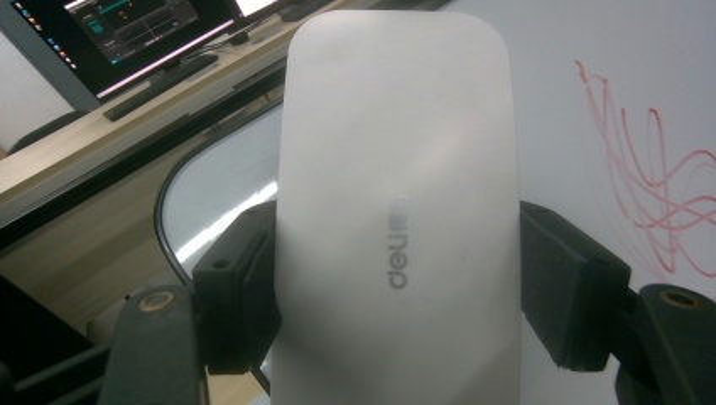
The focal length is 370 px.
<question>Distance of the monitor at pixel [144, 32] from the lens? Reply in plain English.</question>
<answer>It's roughly 1.508m from the lens.</answer>
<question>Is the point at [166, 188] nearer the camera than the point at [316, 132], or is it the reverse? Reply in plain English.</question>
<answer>The point at [316, 132] is closest.</answer>
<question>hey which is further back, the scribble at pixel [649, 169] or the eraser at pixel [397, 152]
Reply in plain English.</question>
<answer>The scribble is farther.</answer>
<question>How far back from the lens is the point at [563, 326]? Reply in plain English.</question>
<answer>It's 0.074m away.</answer>
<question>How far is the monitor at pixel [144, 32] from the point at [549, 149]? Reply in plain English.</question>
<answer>Around 1.785m, point to point.</answer>
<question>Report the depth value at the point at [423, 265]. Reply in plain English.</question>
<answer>Roughly 0.088m.</answer>
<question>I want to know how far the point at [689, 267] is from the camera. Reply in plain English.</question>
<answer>The depth is 0.185m.</answer>
